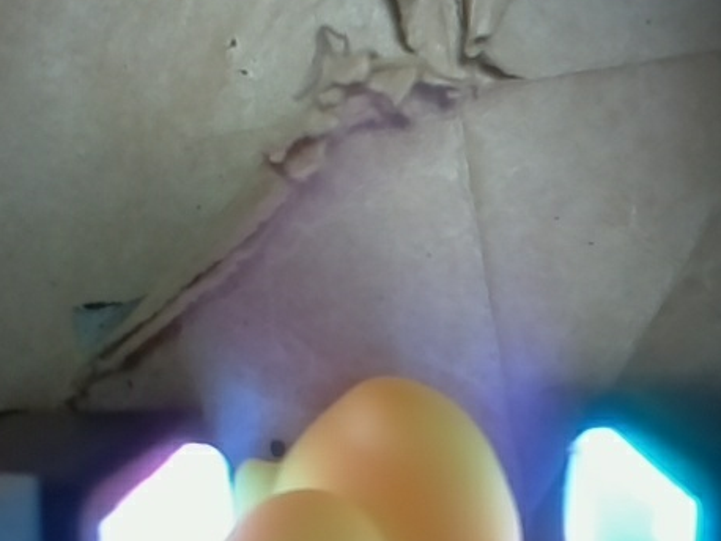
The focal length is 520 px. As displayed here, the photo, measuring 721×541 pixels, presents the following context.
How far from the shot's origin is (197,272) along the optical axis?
0.063 metres

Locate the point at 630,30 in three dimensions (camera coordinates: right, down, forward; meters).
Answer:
(0.034, -0.030, 0.062)

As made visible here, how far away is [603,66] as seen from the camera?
0.207 ft

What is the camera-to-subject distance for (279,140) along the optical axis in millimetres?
61

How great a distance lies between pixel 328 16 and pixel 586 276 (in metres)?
0.046

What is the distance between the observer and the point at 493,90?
2.45 inches

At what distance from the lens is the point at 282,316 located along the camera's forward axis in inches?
2.53

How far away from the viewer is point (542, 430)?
6.9 cm

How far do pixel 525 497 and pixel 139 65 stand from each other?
2.86 inches

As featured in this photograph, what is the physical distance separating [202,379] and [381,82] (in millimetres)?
42

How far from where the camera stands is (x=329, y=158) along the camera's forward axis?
0.204 feet

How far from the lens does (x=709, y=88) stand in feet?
0.211

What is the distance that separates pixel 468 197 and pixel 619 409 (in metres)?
0.036

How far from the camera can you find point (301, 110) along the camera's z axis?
61mm

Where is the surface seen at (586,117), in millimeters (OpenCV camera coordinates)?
(29, -19, 64)

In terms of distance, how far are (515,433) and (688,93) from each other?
0.050 m

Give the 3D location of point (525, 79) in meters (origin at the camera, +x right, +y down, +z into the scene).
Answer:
(0.020, -0.024, 0.062)
